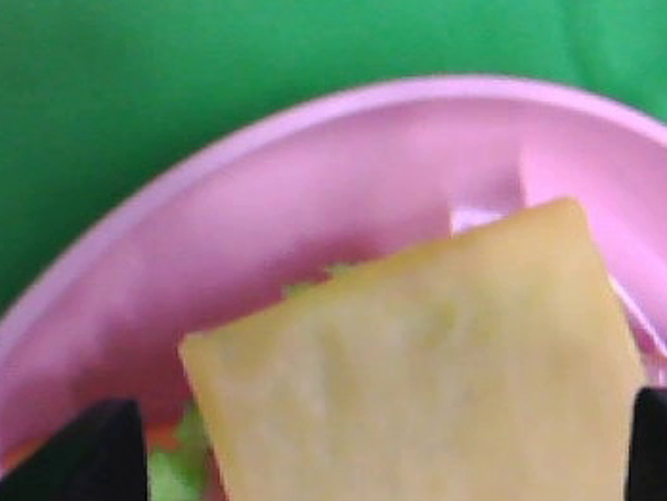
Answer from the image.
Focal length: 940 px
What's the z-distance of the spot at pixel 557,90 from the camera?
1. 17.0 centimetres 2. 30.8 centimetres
1.
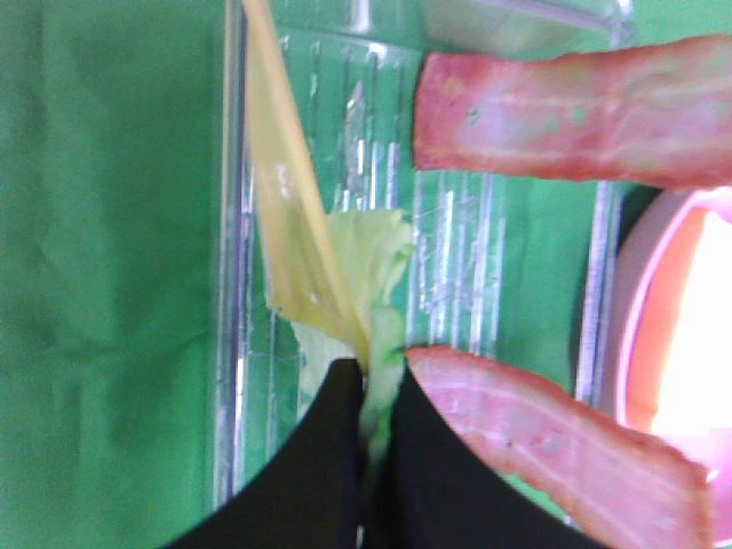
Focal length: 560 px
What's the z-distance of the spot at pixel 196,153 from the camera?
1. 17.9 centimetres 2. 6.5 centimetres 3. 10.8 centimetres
1.
